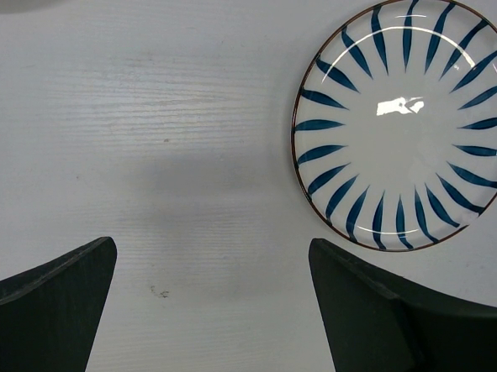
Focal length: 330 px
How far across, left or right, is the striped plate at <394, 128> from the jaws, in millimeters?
147 millimeters right
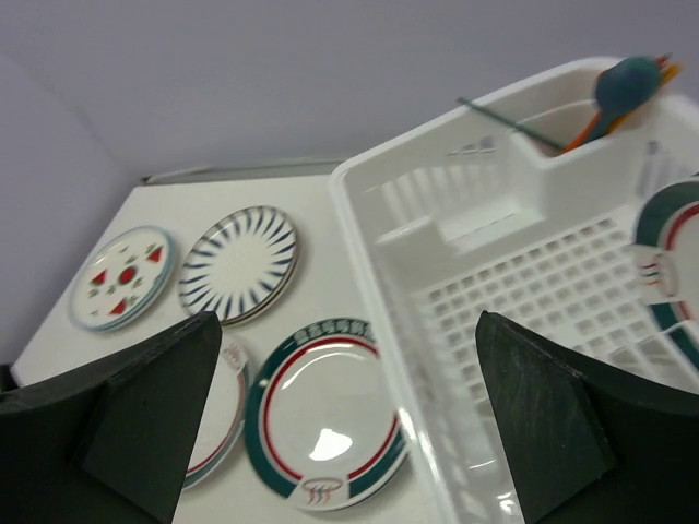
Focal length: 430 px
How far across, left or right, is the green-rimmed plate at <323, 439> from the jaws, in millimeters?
23 millimeters left
